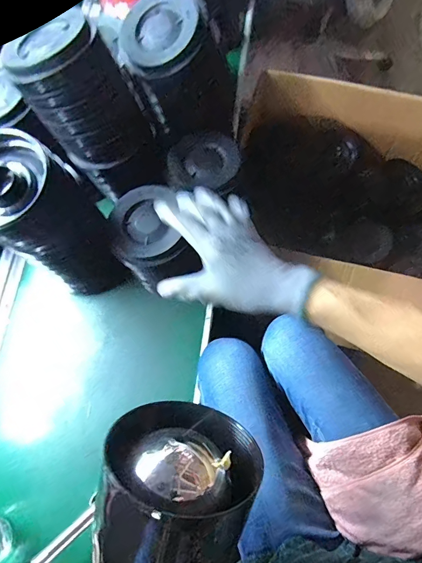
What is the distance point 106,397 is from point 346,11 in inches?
54.42

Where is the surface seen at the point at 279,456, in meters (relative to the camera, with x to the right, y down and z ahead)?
(0.092, 0.234, 0.467)

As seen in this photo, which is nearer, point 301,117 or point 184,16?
point 184,16

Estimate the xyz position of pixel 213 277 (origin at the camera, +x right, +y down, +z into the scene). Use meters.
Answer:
(0.004, -0.003, 0.390)

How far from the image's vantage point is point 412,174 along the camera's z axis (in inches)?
35.42

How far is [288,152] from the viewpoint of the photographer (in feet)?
2.96

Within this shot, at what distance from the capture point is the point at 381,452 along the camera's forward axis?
423mm

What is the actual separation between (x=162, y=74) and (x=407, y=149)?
2.170ft

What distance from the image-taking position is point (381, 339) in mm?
339

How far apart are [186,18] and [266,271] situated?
0.36 m

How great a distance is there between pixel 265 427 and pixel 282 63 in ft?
4.34

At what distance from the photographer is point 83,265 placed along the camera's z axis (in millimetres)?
595

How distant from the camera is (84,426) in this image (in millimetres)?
564

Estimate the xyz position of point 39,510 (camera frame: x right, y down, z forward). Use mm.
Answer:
(-243, 328, 525)

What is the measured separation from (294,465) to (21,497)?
0.39 meters

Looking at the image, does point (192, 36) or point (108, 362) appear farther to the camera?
point (108, 362)

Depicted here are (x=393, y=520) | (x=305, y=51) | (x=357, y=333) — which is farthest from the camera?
(x=305, y=51)

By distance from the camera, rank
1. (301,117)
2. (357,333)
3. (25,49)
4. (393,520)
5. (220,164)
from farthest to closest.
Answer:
(301,117), (220,164), (25,49), (393,520), (357,333)

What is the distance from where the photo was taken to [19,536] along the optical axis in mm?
518

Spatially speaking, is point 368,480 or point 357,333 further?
point 368,480

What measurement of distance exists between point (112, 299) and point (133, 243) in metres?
0.15

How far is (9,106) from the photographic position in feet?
1.79

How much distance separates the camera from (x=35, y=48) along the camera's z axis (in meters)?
0.47
